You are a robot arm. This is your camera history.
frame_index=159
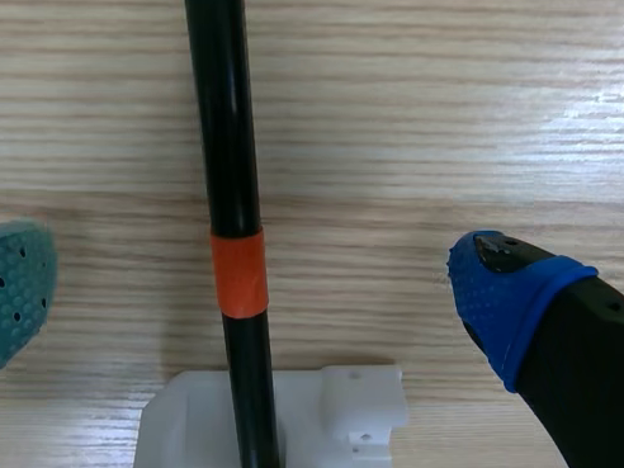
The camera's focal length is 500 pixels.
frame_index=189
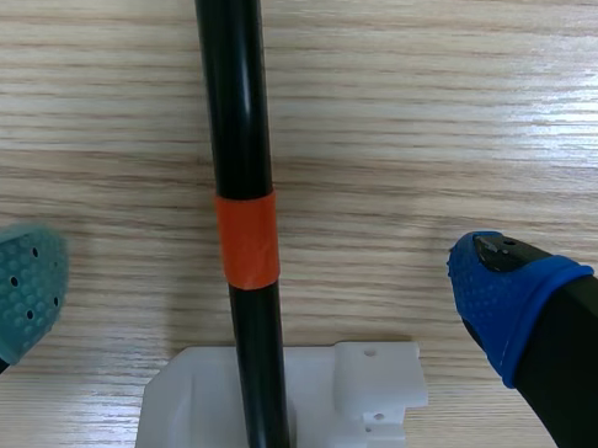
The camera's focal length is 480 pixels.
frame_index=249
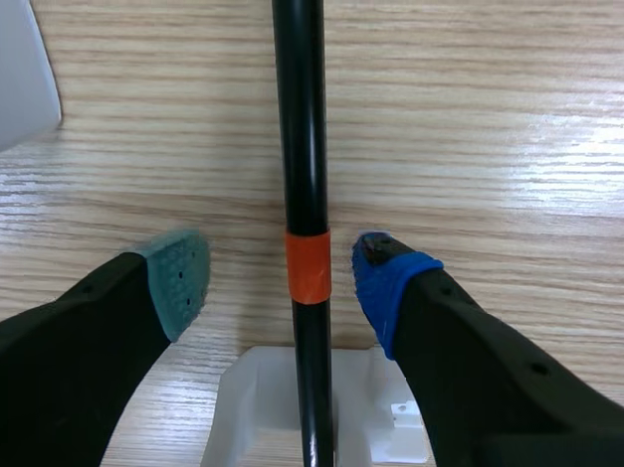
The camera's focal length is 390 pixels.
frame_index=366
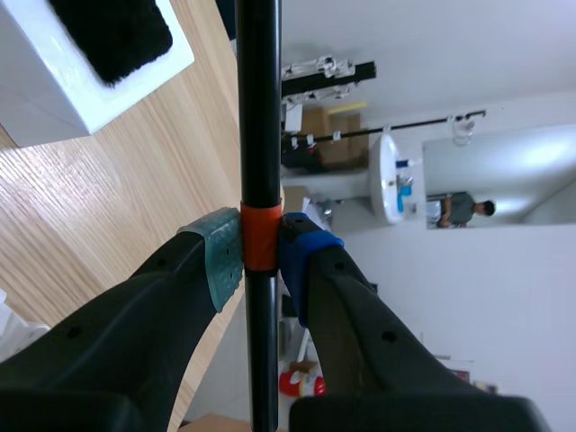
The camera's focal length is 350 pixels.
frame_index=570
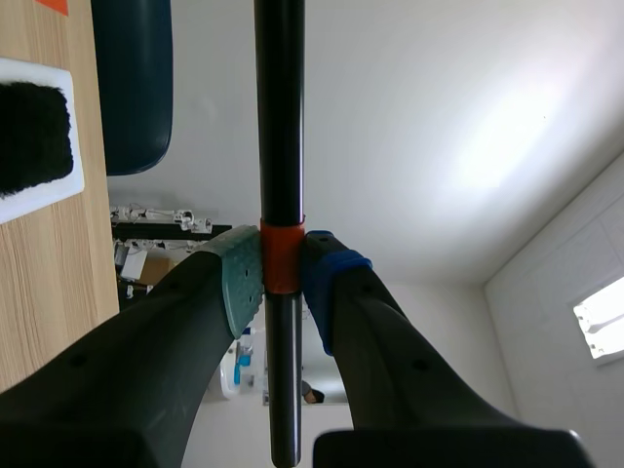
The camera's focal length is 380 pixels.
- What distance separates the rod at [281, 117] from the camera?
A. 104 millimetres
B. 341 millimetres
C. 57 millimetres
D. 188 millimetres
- A
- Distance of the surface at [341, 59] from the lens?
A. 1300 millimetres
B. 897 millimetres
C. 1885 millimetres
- A
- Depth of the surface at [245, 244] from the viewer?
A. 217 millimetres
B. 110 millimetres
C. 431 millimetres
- B
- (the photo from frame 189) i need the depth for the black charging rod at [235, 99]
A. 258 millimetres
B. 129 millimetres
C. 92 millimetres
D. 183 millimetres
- C
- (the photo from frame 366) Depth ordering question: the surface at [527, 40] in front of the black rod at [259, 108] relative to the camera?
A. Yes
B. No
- B
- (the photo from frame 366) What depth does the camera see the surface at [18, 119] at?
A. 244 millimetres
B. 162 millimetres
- A
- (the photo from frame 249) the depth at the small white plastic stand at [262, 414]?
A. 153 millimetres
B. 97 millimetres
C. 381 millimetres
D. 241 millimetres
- A
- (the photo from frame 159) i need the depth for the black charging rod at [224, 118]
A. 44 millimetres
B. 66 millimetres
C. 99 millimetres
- C
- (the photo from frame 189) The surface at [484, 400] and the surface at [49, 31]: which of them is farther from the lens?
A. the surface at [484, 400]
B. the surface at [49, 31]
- A
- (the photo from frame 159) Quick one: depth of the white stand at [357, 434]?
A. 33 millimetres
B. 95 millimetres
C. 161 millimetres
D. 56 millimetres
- C
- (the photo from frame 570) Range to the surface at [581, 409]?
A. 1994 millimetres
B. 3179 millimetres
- A
